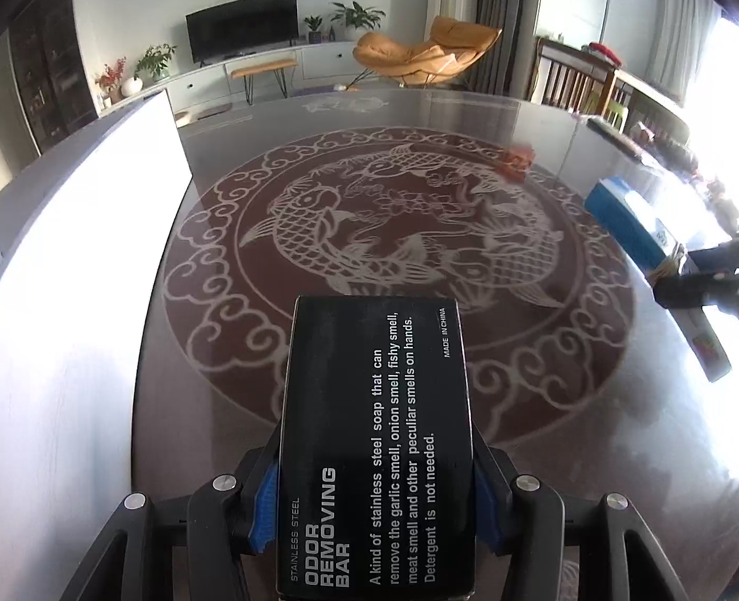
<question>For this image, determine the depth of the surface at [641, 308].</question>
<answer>approximately 15.0 cm</answer>
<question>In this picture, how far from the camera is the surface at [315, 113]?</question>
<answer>approximately 33.4 cm</answer>
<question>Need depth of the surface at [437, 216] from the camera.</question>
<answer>approximately 20.1 cm</answer>
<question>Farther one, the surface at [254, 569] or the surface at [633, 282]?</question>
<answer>the surface at [633, 282]</answer>
